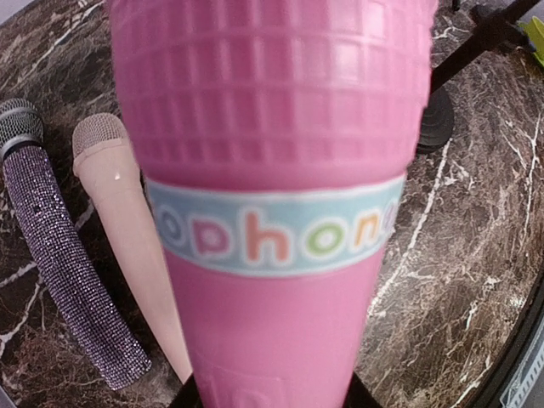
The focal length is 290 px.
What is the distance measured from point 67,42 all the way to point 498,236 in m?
0.516

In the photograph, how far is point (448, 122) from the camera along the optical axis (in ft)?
0.835

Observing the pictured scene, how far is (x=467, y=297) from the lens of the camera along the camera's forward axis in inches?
9.27

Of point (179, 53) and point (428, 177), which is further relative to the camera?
point (428, 177)

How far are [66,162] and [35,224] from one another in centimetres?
7.0

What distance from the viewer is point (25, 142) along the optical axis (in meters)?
0.162

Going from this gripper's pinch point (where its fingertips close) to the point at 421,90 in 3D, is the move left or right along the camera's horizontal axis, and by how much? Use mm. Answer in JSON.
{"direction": "right", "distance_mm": 24}

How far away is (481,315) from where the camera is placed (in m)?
0.235

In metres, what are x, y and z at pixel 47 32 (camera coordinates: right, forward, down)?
(-0.243, 0.221, -0.192)

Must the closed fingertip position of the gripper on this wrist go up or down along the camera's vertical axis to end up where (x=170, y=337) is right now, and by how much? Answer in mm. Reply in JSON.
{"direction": "down", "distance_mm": 28}

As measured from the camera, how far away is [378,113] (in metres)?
0.038

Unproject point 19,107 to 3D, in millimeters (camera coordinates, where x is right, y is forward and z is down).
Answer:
(-190, 162, -76)

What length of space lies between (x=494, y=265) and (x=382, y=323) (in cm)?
16.3

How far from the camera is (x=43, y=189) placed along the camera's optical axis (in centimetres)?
16.2

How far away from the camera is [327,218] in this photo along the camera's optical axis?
4.1cm

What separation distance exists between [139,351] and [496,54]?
0.620 m

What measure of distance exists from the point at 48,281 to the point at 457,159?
0.382 meters

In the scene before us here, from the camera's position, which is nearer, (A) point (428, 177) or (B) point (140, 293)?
(B) point (140, 293)

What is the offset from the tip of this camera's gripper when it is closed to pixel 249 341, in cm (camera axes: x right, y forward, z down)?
(-0.5, -4.5, -3.0)

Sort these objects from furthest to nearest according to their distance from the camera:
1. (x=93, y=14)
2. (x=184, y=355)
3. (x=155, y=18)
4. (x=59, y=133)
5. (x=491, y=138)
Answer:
(x=491, y=138)
(x=93, y=14)
(x=59, y=133)
(x=184, y=355)
(x=155, y=18)

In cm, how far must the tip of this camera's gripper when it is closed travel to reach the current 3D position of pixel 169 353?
10.1

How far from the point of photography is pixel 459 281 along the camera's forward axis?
237mm

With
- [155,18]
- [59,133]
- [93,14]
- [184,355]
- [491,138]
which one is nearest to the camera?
[155,18]

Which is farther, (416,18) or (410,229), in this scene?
(410,229)

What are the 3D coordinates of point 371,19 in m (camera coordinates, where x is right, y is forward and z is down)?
(0.015, 0.033, -0.026)

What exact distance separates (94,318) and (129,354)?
0.032 metres

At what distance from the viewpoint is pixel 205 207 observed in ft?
0.138
